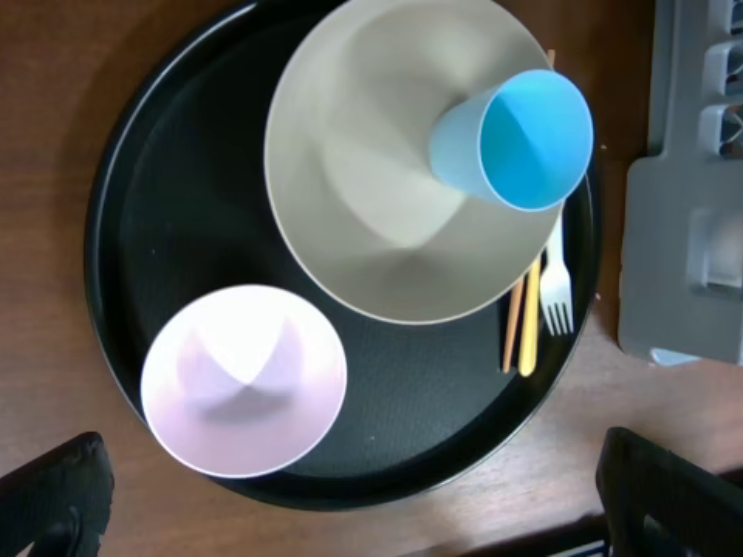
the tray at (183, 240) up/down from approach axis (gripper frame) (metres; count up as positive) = -0.046
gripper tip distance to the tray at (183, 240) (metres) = 0.258
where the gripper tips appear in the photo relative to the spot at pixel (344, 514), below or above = above
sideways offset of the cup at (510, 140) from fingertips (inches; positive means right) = +4.0
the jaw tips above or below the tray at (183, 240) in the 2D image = below
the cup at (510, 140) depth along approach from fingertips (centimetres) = 27.1
